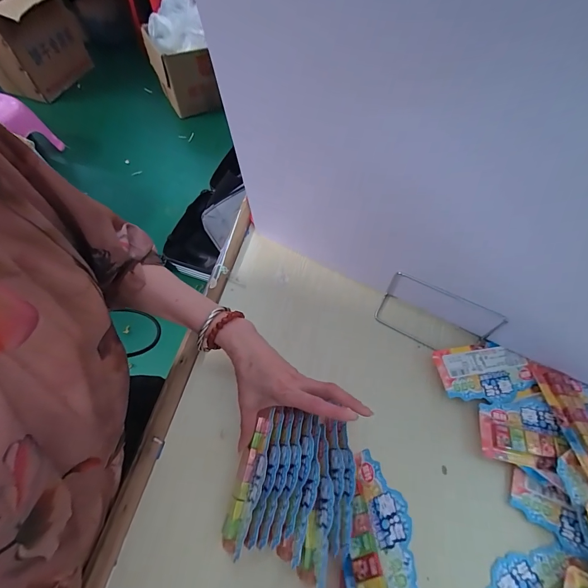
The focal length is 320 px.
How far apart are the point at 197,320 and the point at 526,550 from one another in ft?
1.46

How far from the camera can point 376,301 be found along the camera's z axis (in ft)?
1.59

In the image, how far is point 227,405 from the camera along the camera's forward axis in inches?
17.61

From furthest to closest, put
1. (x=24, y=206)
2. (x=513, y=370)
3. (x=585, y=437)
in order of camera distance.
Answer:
(x=513, y=370), (x=585, y=437), (x=24, y=206)

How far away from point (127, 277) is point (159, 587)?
366 mm

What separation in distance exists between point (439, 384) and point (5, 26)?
233.7 centimetres

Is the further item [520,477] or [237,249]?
[237,249]

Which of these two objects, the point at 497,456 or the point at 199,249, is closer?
the point at 497,456

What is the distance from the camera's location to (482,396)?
1.345ft

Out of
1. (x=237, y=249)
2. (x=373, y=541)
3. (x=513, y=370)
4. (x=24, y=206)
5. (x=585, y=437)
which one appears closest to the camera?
(x=24, y=206)

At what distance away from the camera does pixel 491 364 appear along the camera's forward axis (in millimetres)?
433

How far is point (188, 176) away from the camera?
182.4 centimetres

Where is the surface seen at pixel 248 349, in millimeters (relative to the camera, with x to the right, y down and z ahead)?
(-53, 64, 372)

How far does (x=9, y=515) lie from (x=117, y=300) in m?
0.24

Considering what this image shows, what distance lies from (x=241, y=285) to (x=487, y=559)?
17.74 inches

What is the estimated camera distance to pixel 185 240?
4.191 feet

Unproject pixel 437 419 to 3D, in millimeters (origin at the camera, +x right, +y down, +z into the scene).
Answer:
(191, 167, 426)

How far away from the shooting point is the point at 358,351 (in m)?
0.49

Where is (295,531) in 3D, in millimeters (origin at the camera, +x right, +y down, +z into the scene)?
(2, 238, 321)

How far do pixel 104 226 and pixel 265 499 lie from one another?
315 mm

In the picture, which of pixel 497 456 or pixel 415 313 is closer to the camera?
pixel 497 456

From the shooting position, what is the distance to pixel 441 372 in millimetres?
422

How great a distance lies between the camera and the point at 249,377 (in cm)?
36.0
